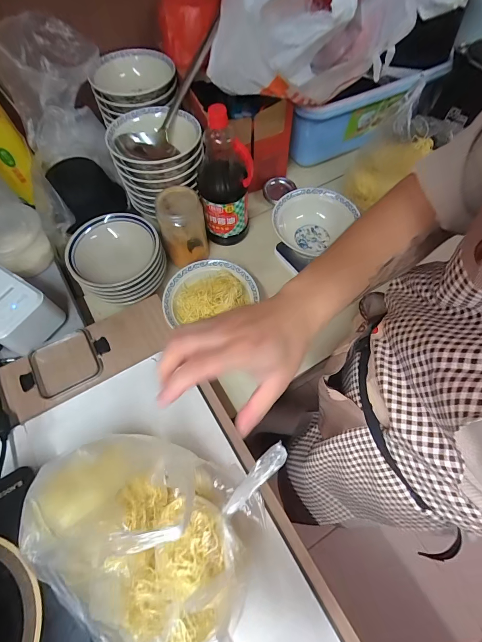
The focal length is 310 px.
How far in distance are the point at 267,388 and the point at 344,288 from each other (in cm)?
12.7

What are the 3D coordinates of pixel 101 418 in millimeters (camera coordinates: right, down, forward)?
(-234, 164, 525)

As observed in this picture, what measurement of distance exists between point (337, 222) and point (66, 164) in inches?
24.61

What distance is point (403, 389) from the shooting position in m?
0.33

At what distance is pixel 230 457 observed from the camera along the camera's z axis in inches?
19.21

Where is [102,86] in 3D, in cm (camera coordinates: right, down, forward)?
(-30.4, -51.7, 68.7)

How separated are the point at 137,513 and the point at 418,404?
13.50 inches

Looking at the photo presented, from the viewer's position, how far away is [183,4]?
0.64 metres

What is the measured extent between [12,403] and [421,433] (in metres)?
0.61

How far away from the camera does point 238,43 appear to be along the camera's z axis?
0.56 meters

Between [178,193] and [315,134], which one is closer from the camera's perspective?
[178,193]

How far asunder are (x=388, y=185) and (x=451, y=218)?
0.46 meters

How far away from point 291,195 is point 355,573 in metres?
1.48

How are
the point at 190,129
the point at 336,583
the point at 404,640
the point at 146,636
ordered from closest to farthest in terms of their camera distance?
the point at 146,636 < the point at 190,129 < the point at 404,640 < the point at 336,583

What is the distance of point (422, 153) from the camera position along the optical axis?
67.6 centimetres

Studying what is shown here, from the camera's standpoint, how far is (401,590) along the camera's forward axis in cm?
121.2

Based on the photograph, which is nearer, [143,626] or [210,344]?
[210,344]

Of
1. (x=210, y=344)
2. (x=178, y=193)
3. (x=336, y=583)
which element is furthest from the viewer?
(x=336, y=583)

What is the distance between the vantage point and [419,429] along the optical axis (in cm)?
30.2

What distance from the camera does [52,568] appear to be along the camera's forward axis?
1.118 feet

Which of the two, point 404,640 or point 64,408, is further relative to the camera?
point 404,640

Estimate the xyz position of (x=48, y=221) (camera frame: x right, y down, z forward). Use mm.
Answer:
(-429, -222, 696)

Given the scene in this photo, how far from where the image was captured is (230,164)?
1.974 ft
